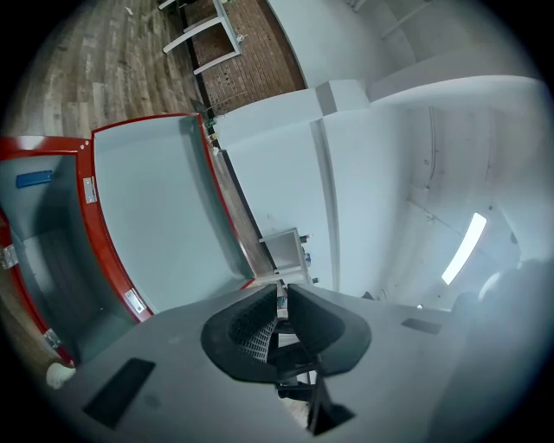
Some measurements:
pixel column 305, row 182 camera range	1.9 m.
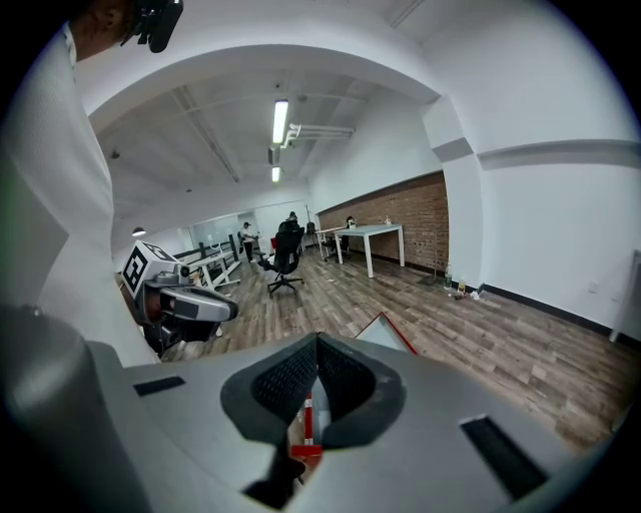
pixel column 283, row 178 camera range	5.3 m.
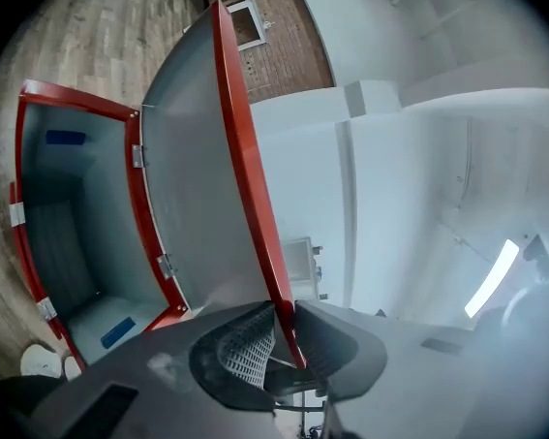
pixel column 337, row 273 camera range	2.4 m.
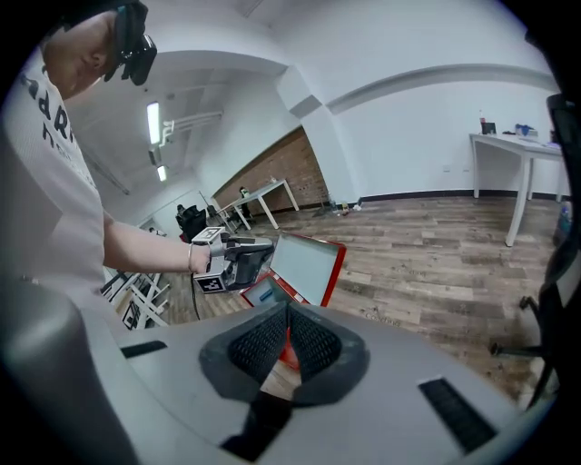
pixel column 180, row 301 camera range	1.7 m.
